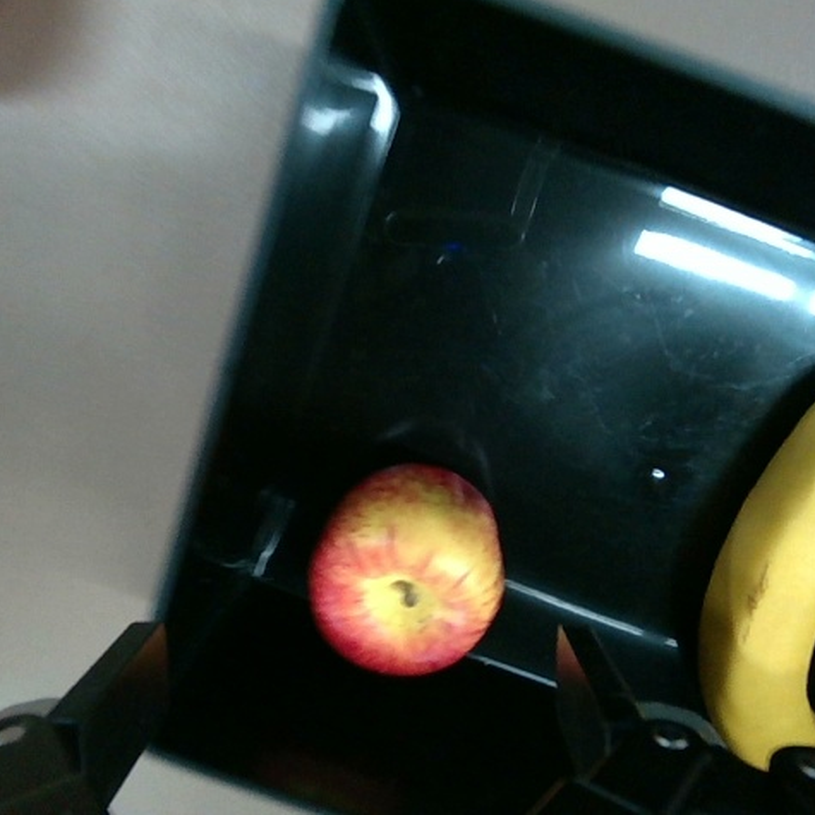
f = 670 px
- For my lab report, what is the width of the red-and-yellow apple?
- around 6.9cm
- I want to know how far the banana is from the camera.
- around 23.9cm
